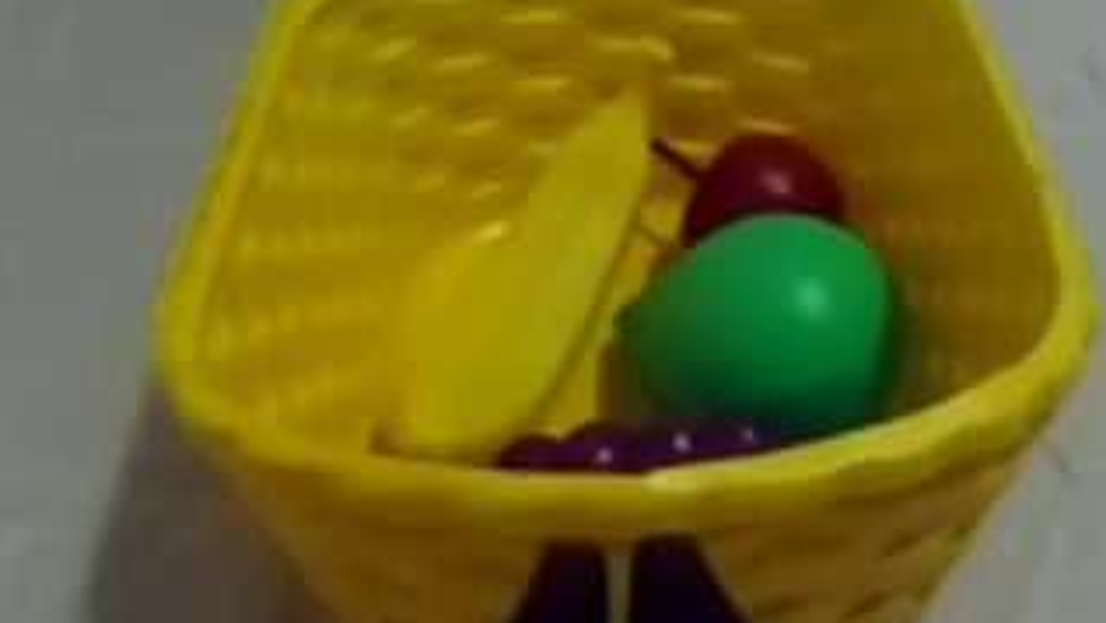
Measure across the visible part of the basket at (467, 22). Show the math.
Actual size: about 19.4 cm
Edges: (162, 295), (1090, 295)
Size in the image = 1090 - 162 = 928 px
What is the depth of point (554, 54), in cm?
42.5
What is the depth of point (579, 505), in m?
0.215
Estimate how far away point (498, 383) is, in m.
0.370
